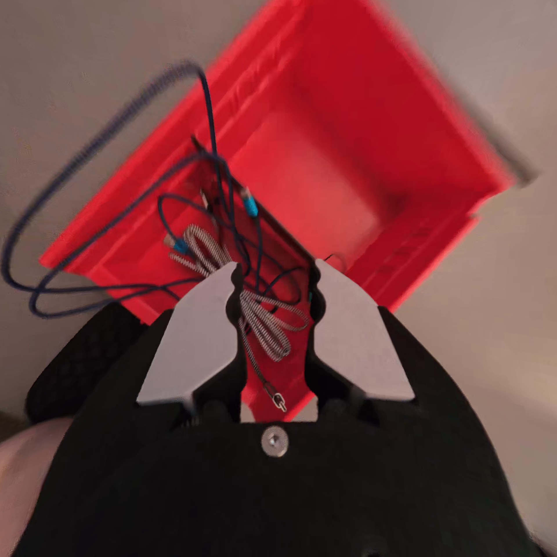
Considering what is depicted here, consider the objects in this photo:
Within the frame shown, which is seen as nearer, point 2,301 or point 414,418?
point 414,418

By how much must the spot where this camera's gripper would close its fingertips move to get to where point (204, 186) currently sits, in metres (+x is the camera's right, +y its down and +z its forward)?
(-0.078, -0.091, 0.106)

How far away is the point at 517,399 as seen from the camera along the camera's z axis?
35.2 cm

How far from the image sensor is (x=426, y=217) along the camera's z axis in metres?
0.233

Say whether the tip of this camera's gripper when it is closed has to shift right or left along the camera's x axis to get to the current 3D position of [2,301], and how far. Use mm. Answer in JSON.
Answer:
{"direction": "left", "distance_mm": 294}

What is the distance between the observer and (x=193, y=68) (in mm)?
143

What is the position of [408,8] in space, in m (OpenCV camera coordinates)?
(0.143, -0.296, 0.257)

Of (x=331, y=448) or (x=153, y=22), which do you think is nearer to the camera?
(x=331, y=448)

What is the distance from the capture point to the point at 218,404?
0.198 feet

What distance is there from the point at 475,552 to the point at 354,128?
291 mm

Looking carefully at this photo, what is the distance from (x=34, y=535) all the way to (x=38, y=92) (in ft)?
1.175

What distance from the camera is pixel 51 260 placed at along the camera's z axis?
0.519 feet

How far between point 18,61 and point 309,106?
29.1 centimetres

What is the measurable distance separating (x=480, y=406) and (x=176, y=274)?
46.6cm

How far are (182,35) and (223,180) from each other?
0.165 metres

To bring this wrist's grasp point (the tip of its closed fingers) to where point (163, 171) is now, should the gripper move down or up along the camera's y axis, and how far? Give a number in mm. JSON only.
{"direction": "up", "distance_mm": 76}

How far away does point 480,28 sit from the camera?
26.7 centimetres

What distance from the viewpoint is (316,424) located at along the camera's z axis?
0.174 ft

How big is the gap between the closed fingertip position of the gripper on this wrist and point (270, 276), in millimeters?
130

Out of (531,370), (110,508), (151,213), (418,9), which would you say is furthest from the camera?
(531,370)

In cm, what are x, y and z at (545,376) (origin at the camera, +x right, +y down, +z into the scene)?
(39.9, 14.6, 34.9)

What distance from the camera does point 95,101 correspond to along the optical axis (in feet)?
0.783

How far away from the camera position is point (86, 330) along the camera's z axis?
0.806 ft

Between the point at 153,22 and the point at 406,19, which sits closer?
the point at 153,22

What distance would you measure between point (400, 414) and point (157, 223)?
0.795 ft

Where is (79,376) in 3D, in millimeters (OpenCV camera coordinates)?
(-211, 104, 247)

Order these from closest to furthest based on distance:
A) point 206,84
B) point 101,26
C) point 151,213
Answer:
point 206,84, point 151,213, point 101,26
